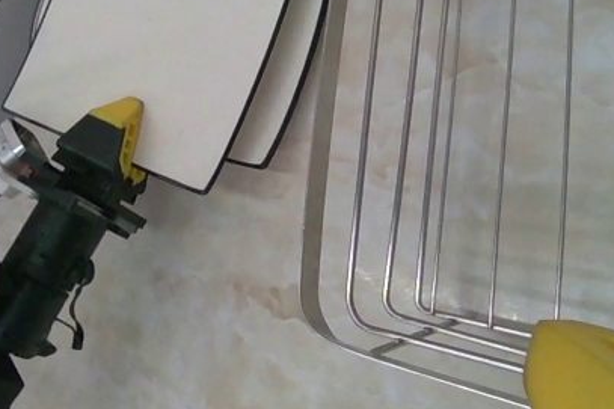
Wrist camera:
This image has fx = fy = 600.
Considering only the image's vertical axis, the way the square cream plate at (166, 8) lies from the dish rack at (512, 157) is up.
In the image, the square cream plate at (166, 8) is, relative to the dish rack at (512, 157), on the left.
